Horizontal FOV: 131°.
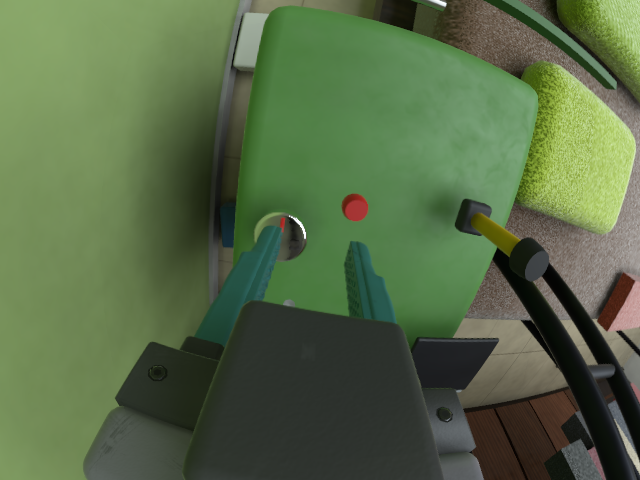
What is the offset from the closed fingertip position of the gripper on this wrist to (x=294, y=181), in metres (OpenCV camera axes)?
(-0.026, -0.072, 0.153)

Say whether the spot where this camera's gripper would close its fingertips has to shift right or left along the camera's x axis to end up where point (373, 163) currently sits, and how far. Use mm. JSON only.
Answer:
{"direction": "right", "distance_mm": 66}

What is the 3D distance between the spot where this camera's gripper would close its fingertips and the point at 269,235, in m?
0.03

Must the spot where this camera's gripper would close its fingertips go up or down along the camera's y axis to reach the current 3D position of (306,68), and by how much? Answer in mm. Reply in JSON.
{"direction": "up", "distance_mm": 193}

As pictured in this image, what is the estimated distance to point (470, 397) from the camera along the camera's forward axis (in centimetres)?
180.9

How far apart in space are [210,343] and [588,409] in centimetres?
48.4

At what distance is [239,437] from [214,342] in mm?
52

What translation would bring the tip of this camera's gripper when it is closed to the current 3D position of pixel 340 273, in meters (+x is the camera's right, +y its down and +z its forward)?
(0.031, 0.041, 0.205)

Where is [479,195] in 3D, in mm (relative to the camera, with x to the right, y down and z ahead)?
(214, -60, 331)

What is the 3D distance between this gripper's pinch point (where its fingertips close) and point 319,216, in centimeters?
17.5

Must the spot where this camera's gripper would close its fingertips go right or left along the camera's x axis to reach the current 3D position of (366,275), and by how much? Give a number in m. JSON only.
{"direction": "right", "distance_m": 0.025}

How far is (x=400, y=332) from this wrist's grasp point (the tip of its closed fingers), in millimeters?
122

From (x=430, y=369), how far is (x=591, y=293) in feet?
3.19

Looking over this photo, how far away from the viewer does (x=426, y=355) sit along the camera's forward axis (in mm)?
366

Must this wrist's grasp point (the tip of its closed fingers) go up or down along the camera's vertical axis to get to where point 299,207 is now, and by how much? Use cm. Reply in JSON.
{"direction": "up", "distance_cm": 4.3}

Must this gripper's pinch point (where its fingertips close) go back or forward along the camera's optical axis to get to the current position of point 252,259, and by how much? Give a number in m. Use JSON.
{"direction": "back", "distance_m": 0.046}

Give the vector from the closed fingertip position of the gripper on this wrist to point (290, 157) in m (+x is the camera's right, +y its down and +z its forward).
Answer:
(-0.030, -0.098, 0.142)

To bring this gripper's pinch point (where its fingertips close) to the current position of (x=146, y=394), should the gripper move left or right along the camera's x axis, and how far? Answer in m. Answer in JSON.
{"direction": "left", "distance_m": 0.033}

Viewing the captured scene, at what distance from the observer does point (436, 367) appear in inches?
14.97

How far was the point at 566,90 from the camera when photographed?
0.34m
